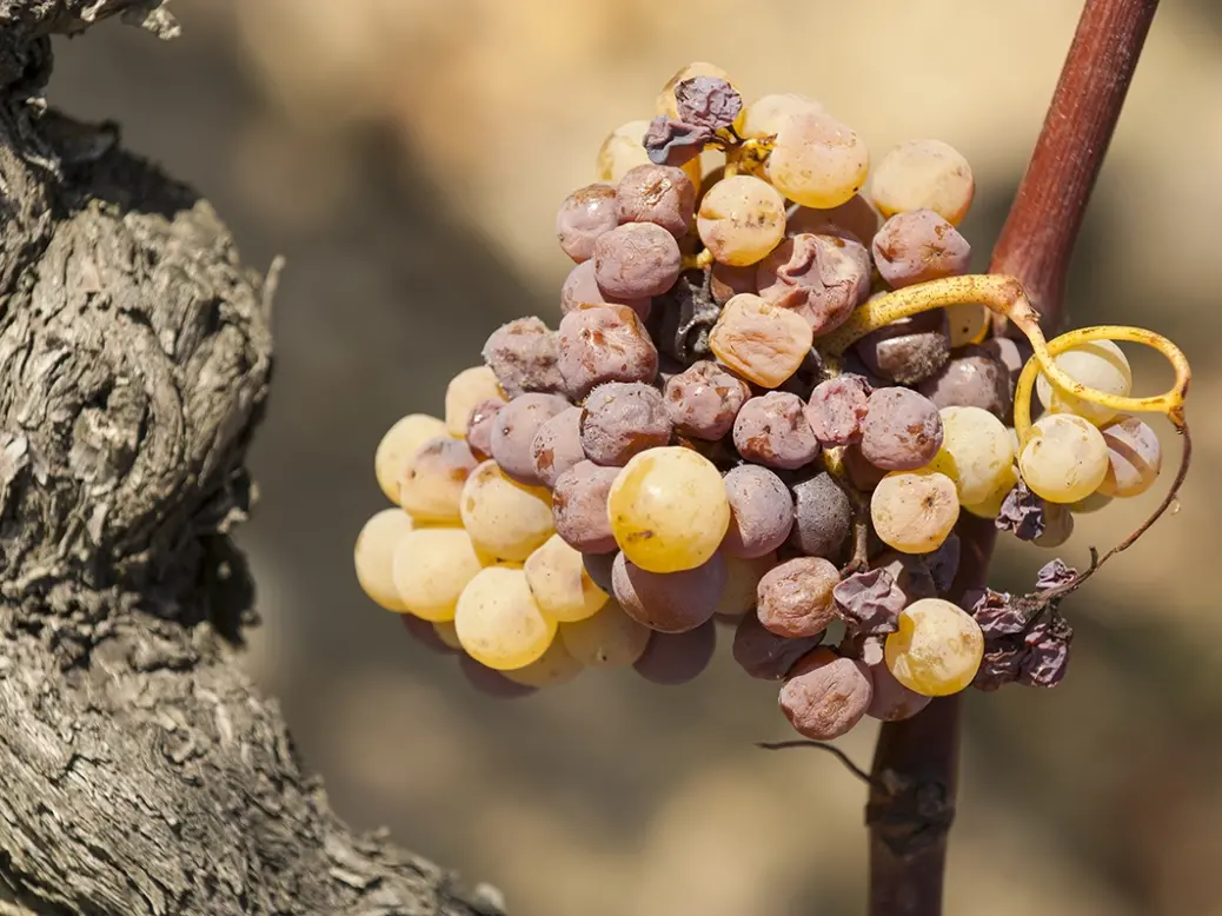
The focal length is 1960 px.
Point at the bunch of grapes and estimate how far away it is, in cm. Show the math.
Pixel: (759, 430)
Edges: (362, 533), (1168, 345)
Apparent size = √((1168 − 362)² + (533 − 345)²) = 828 px
Physical size ≈ 10.8 cm
Depth = focal length × physical size ÷ apparent size = 1960 × 10.8 ÷ 828 = 25.6 cm
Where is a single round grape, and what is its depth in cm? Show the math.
Pixel: (669, 510)
Edges: (664, 571), (672, 446)
Apparent size = √((672 − 664)² + (571 − 446)²) = 125 px
Physical size ≈ 1.5 cm
Depth = focal length × physical size ÷ apparent size = 1960 × 1.5 ÷ 125 = 23.5 cm
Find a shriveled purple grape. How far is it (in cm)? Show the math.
Pixel: (816, 279)
Edges: (756, 274), (869, 283)
Apparent size = √((869 − 756)² + (283 − 274)²) = 113 px
Physical size ≈ 1.5 cm
Depth = focal length × physical size ÷ apparent size = 1960 × 1.5 ÷ 113 = 26.0 cm
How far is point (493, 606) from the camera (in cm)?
27.0
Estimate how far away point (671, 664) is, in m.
0.276
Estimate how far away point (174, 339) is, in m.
0.305
